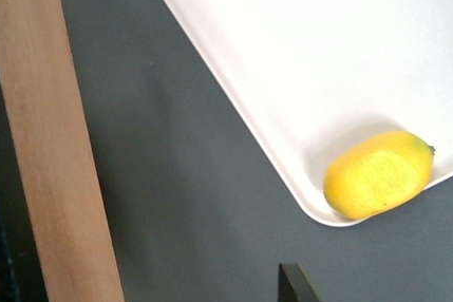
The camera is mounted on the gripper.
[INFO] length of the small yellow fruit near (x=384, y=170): 8.2cm
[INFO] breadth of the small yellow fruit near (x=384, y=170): 5.1cm
